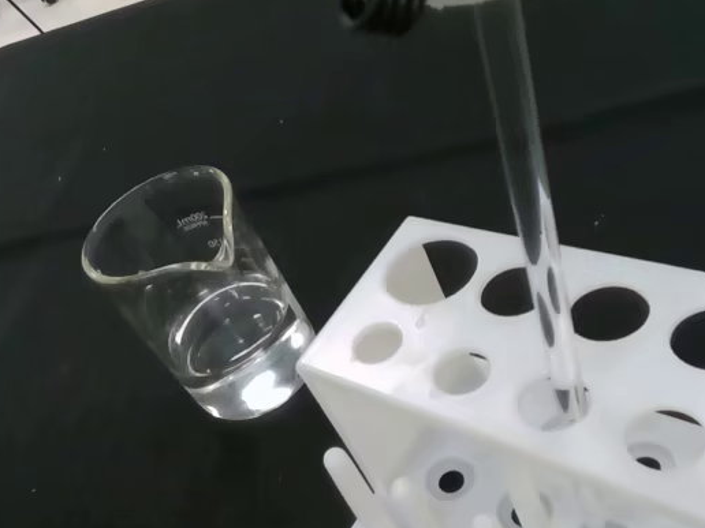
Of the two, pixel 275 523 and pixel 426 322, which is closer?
pixel 426 322

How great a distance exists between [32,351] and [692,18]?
1.348ft

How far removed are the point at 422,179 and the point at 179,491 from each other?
0.206 m

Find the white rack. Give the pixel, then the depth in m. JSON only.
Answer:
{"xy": [596, 393], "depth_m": 0.219}

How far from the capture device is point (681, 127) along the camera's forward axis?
41.0 centimetres

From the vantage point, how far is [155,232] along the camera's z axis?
0.369 metres

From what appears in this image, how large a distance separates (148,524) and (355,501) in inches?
5.05

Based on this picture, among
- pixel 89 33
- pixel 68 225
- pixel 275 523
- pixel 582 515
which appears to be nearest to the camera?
pixel 582 515

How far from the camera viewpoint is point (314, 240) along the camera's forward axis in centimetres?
44.9

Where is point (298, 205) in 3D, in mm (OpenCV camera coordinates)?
(-31, -34, 478)

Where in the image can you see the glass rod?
[530, 201]

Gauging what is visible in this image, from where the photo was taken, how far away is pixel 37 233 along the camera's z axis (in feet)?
1.847

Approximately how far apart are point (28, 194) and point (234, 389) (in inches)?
12.92

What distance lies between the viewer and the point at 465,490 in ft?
1.011

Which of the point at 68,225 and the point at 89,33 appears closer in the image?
the point at 68,225

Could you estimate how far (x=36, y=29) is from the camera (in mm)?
3195

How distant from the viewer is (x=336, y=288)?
416 mm

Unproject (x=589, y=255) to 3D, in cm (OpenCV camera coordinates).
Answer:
(7.1, -0.2, 25.4)

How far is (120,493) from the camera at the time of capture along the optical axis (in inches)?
14.64
